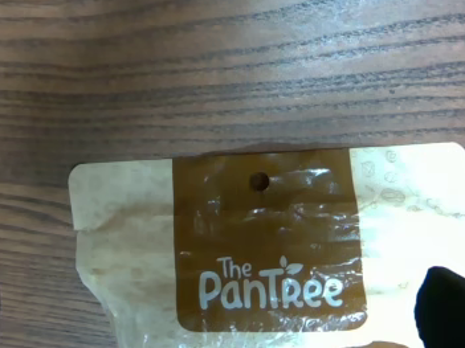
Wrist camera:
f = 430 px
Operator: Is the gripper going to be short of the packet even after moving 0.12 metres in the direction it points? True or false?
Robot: False
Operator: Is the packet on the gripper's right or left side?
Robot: Right
